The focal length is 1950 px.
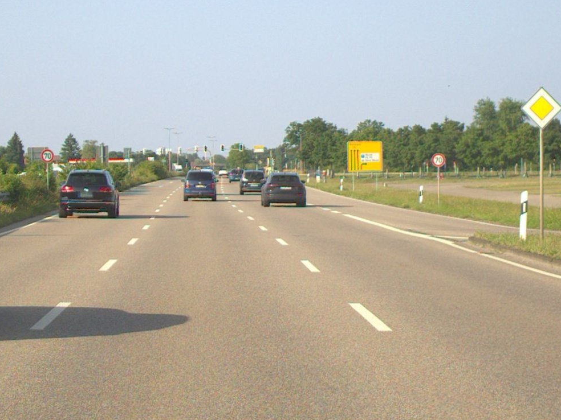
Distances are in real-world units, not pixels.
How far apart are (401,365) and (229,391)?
7.49 ft

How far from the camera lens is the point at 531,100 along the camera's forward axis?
37.7m

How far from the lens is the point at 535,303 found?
75.5 ft

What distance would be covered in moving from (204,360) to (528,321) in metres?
5.36

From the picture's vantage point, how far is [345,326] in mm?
19210

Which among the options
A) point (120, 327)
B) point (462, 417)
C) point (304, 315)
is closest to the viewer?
point (462, 417)

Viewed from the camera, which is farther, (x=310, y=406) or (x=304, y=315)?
(x=304, y=315)

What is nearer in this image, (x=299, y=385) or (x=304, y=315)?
(x=299, y=385)

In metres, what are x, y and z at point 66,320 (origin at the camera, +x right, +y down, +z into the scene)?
(-2.16, 1.11, 19.69)

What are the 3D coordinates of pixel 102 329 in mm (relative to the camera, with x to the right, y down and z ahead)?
(-1717, 1145, 18799)

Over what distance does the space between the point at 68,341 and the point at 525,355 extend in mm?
4072

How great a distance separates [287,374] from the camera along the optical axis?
48.5 feet

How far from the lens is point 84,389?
45.0 ft

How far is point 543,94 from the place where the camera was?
123ft

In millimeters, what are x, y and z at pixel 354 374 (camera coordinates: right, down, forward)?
(567, 1248, 14928)

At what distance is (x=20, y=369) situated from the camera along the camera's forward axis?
1503 centimetres

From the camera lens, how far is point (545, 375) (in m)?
15.0

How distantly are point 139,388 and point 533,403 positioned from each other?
9.09 ft

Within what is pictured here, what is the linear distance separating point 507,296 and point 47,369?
33.7ft

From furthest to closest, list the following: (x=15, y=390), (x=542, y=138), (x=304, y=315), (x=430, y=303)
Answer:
(x=542, y=138) > (x=430, y=303) > (x=304, y=315) > (x=15, y=390)

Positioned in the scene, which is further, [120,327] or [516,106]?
[516,106]

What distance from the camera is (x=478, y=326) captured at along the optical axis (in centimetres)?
1935

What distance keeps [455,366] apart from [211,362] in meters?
1.94
